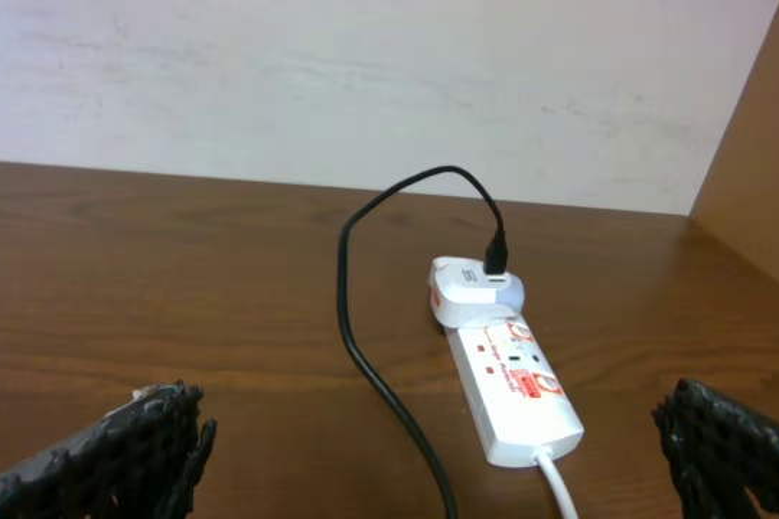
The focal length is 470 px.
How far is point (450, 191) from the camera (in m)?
0.64
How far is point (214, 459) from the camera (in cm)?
25.8
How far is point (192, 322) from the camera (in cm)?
35.0
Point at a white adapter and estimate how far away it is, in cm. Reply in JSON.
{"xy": [530, 426], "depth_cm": 28.4}
